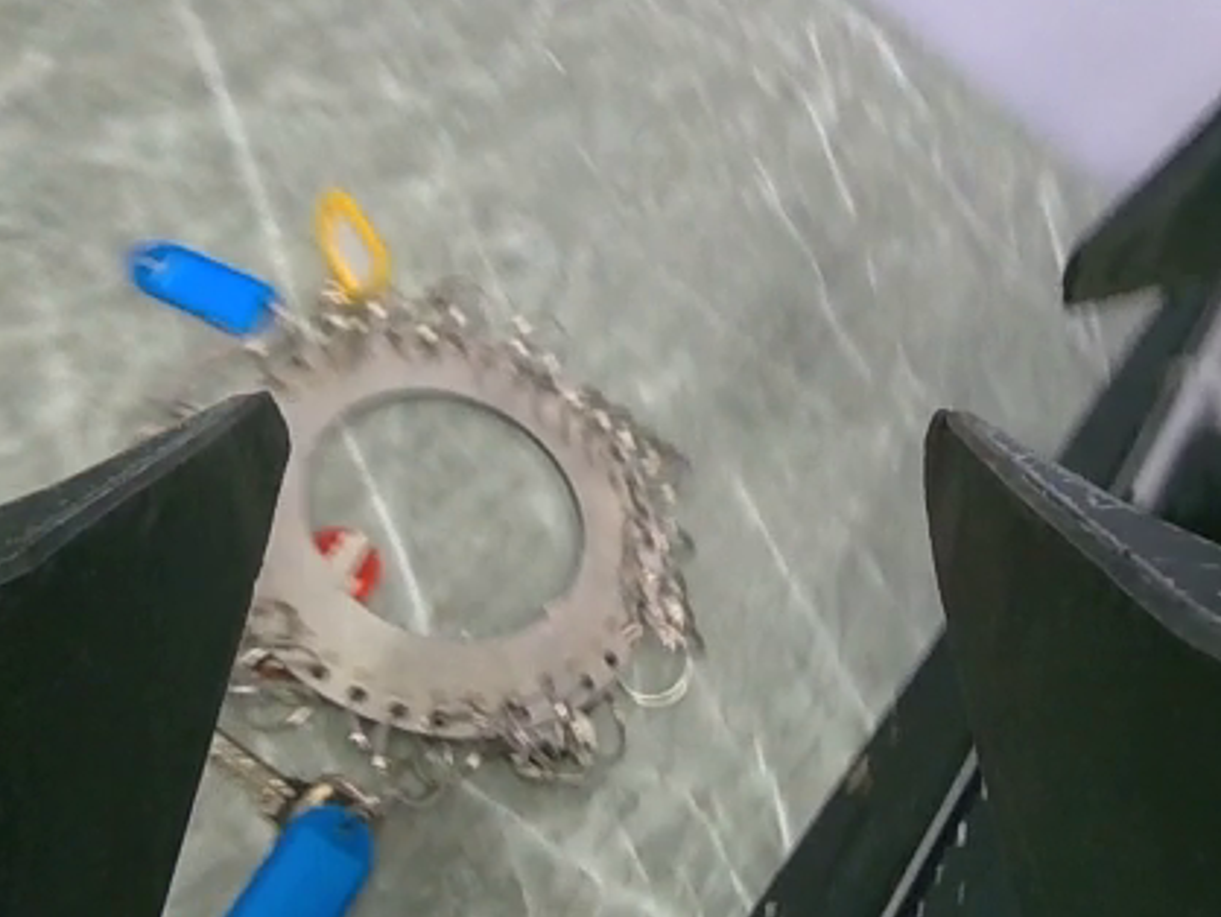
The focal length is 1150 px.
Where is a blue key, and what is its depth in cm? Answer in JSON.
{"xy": [185, 278], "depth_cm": 35.9}
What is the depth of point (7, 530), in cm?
9.8
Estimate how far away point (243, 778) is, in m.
0.276
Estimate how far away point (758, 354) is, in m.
0.451
